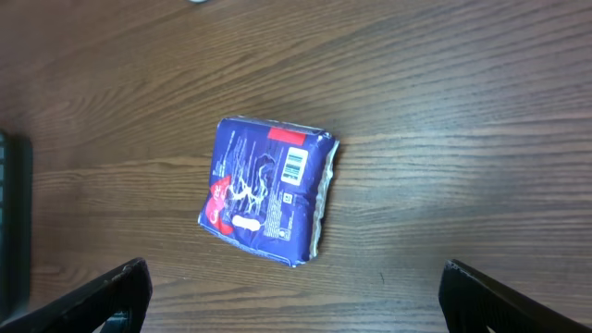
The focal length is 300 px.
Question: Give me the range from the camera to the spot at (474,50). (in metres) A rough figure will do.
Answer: 0.28 metres

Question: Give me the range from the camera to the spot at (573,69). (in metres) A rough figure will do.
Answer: 0.25 metres

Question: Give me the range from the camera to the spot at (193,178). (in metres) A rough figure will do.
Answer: 0.40 metres

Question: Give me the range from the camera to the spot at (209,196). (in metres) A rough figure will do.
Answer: 0.32 metres

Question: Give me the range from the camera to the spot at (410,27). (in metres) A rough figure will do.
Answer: 0.30 metres

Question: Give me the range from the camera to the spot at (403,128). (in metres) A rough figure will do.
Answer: 0.30 metres

